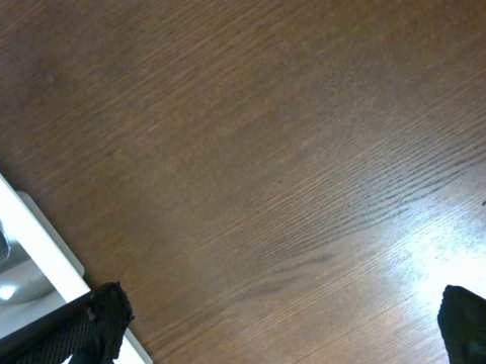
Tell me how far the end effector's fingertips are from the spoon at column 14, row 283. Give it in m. approx. 0.258 metres
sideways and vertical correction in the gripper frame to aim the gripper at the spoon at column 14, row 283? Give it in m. left 0.204 metres, down 0.103 metres
